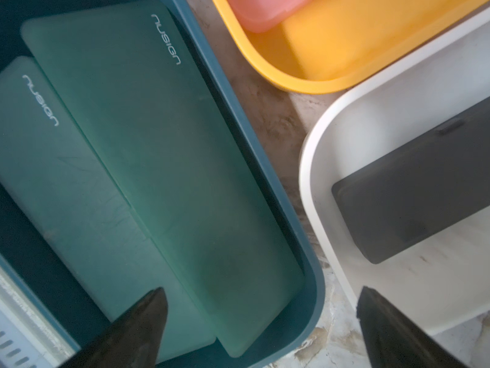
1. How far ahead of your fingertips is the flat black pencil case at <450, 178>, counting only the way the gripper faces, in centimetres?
8.3 centimeters
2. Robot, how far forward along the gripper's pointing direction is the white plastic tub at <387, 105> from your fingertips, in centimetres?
12.0 centimeters
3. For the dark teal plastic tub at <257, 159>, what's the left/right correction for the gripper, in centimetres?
left 0.4 centimeters
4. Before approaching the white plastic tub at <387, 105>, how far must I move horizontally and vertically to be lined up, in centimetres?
right 10.2 centimeters and up 6.5 centimeters
